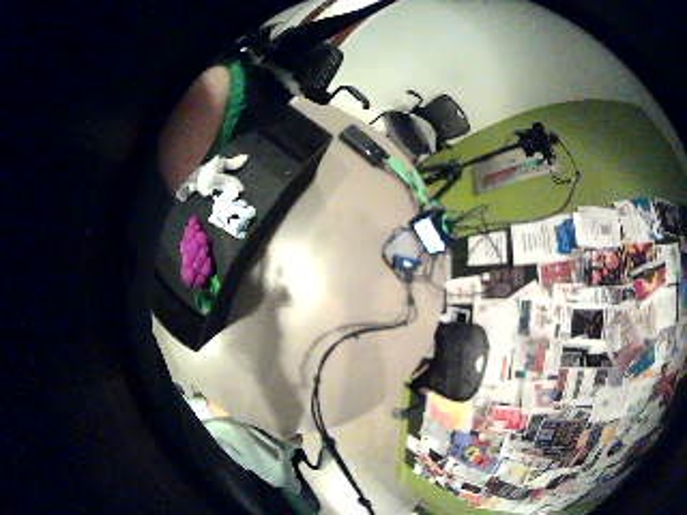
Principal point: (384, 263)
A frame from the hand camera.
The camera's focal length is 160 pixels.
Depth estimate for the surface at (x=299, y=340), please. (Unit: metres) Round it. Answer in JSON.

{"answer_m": 0.29}

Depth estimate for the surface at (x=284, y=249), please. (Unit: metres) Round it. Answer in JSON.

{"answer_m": 0.29}

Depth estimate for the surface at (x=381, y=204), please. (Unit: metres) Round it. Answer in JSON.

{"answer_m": 0.46}

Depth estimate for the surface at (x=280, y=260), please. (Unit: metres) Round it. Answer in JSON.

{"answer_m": 0.29}

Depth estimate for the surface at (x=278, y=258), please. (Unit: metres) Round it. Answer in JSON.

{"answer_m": 0.29}

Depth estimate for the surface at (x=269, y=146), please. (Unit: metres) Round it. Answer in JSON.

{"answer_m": 0.27}

